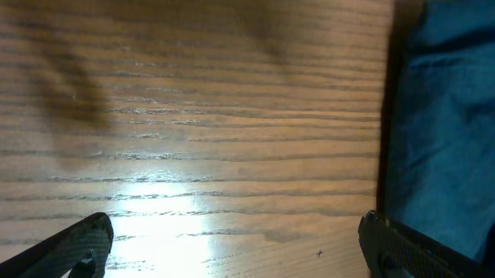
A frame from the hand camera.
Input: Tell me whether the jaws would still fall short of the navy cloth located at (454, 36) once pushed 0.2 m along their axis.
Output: no
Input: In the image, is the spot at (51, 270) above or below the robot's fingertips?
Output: below
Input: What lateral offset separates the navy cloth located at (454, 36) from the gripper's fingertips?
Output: 132 mm right
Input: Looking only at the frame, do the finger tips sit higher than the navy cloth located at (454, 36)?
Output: no
